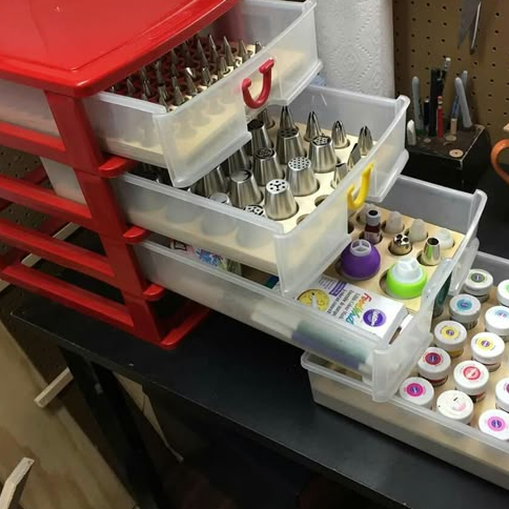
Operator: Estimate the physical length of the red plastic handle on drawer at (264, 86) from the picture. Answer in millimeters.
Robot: 61 millimeters
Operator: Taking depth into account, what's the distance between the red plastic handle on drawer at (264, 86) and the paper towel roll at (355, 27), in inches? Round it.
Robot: 12 inches
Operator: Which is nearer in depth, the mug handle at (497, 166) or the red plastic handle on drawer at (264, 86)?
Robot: the red plastic handle on drawer
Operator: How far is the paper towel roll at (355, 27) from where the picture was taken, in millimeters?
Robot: 1462 millimeters
